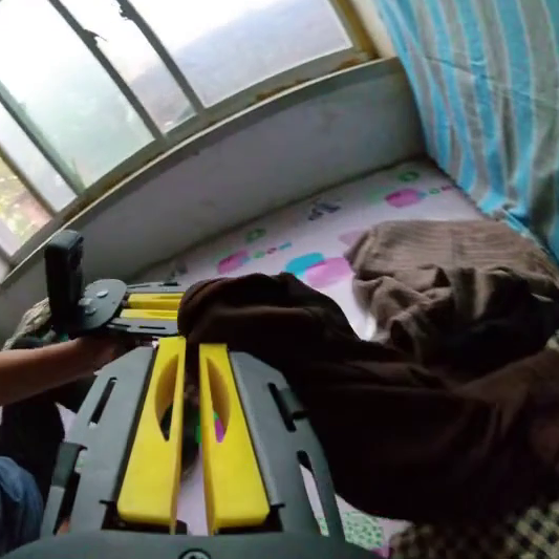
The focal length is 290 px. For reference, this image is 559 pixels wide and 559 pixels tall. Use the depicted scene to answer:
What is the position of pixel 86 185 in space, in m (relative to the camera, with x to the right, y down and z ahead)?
(-0.993, -0.559, 1.328)

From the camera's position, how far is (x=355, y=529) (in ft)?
1.180

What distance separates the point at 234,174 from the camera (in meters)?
1.224

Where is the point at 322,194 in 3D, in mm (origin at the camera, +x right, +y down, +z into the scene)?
(195, -366, 1285)

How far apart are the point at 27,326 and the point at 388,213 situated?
1.486 metres

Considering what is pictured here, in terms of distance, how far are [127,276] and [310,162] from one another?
1.088 meters

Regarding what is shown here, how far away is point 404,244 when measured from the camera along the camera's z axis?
0.762 meters

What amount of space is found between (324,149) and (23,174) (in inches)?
60.78

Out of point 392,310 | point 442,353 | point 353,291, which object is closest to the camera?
point 442,353

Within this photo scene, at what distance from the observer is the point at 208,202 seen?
1283mm

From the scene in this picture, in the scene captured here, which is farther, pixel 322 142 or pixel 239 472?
pixel 322 142

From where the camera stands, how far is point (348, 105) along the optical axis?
1098 mm

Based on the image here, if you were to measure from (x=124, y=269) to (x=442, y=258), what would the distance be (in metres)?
1.424

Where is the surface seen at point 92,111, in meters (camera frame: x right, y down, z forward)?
(-0.824, -0.868, 1.129)

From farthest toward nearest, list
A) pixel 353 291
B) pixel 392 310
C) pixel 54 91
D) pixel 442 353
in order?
pixel 54 91 → pixel 353 291 → pixel 392 310 → pixel 442 353

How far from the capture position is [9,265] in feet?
4.730

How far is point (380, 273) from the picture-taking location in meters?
0.699

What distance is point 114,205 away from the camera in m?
1.210

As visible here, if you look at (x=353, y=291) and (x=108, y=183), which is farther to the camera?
(x=108, y=183)

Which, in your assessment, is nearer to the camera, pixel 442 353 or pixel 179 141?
pixel 442 353

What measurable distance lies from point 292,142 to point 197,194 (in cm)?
45.8

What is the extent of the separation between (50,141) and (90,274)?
781mm

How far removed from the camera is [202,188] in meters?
1.238
